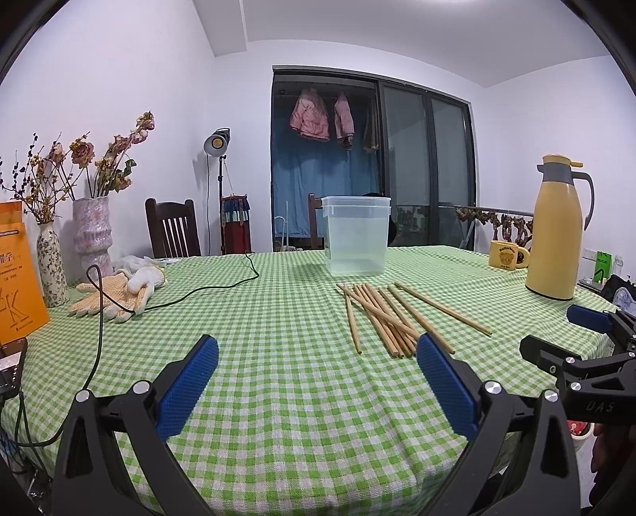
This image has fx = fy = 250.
What is the distance between the camera and the surface at [311, 376], in mm? Answer in a sentence.

Its depth is about 211 mm.

Please identify which of the surface at [183, 316] and the surface at [372, 463] is nearest the camera. Answer in a sentence.

That would be the surface at [372, 463].

Does the surface at [381, 390] fall at a range of less than 400 mm from the camera? Reply YES or NO.

YES

The surface at [276, 260] vs the surface at [321, 295]: how much deeper into the scene is the first, in mm? Tell me briefly.

285 mm behind.

